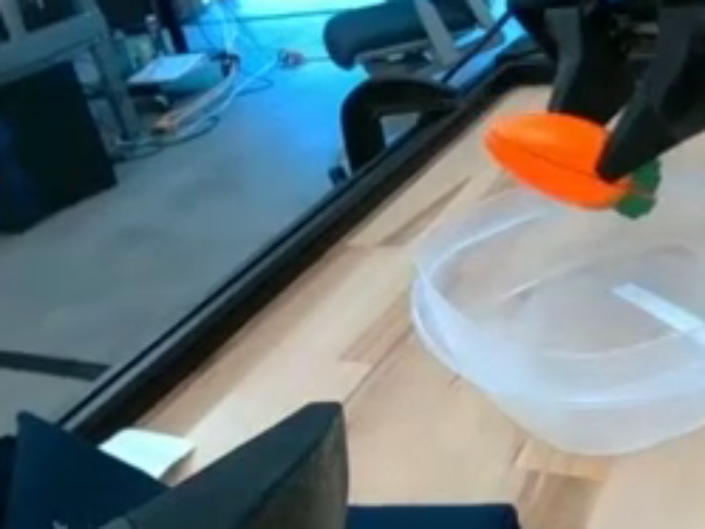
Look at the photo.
Prompt: Looking at this photo, would you say pixel (x=610, y=117) is nearer to the camera than pixel (x=233, y=77)? Answer yes or no.
Response: yes

Prompt: Is pixel (x=97, y=295) further away from the camera than pixel (x=403, y=369)? Answer yes or no.
Response: yes

Prompt: Which is farther out, pixel (x=666, y=422) or pixel (x=142, y=100)?
Response: Probably pixel (x=142, y=100).

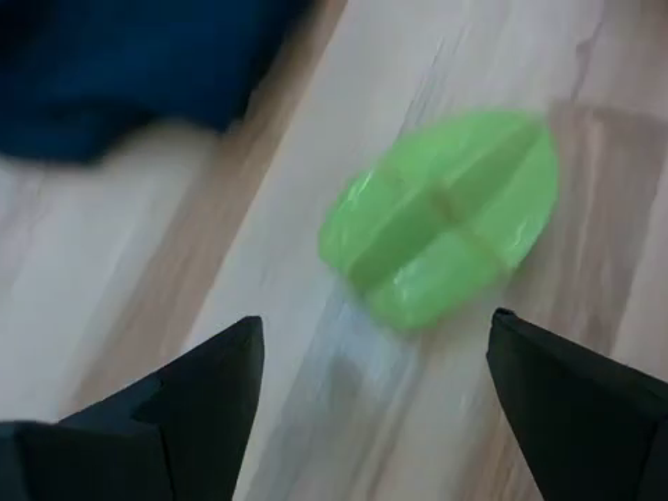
Prompt: Looking at this photo, would you say pixel (x=146, y=34) is nearer to the camera than pixel (x=632, y=277)? Answer yes or no.
Response: no

Prompt: Is pixel (x=124, y=344) further away from the camera than pixel (x=241, y=420)? Answer yes or no.
Response: yes

Prompt: Which is farther out, pixel (x=400, y=368) or pixel (x=209, y=380)?
Response: Probably pixel (x=400, y=368).

